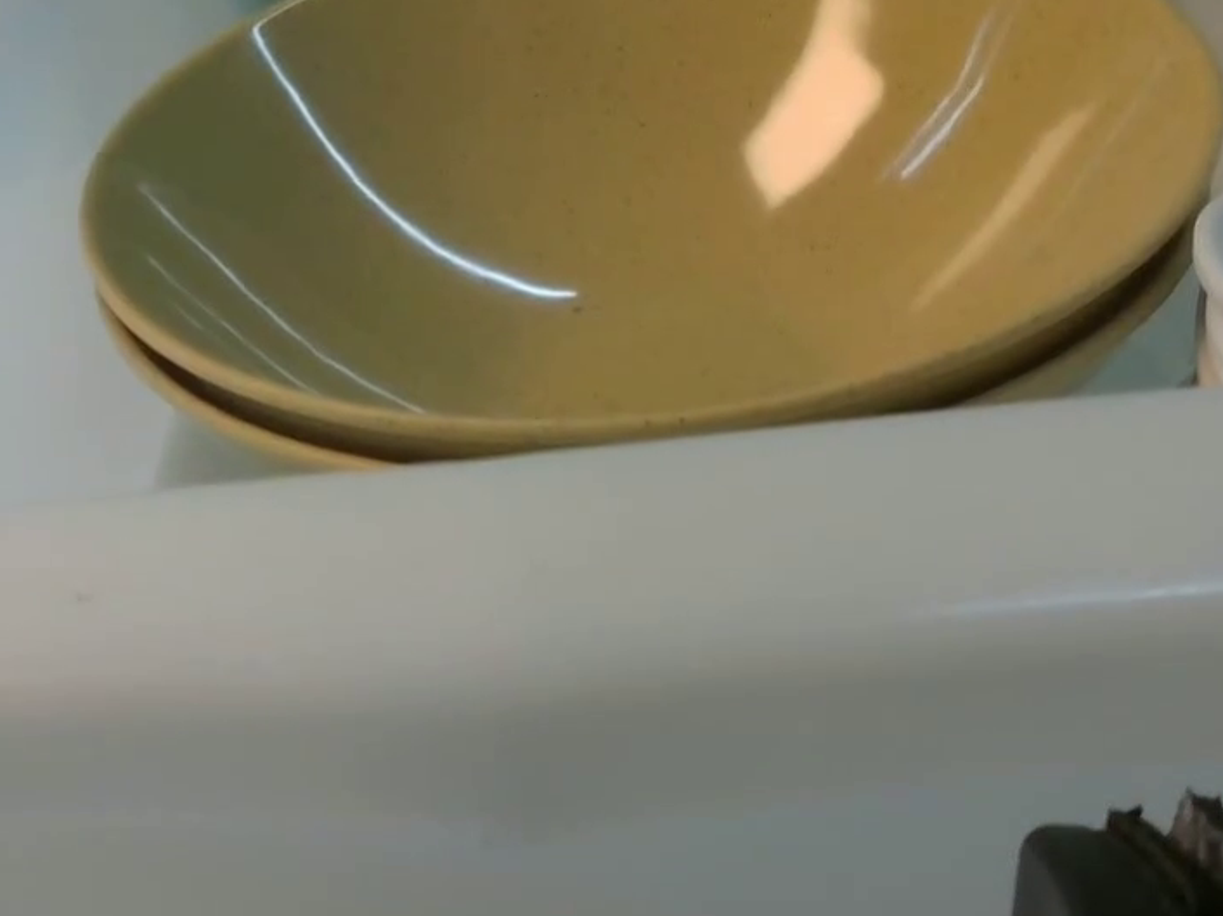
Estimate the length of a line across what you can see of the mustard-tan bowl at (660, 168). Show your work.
Actual size ≈ 20.4 cm
Opposite edges: (83, 232), (1222, 108)
Apparent size = √((1222 - 83)² + (232 - 108)²) = 1146 px
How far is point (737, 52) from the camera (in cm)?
38.8
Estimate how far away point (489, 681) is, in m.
0.122
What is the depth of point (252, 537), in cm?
13.4
